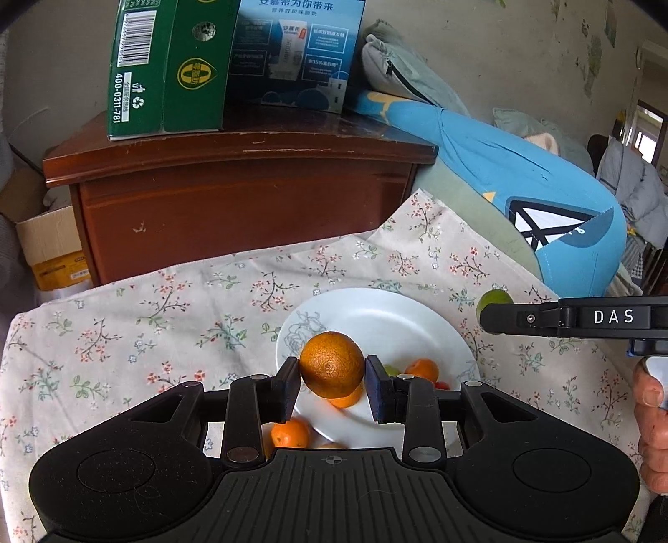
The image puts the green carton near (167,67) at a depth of 192mm.
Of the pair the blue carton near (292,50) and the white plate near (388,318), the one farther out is the blue carton.
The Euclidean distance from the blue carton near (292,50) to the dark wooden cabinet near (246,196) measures 324mm.
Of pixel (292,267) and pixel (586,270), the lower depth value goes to pixel (586,270).
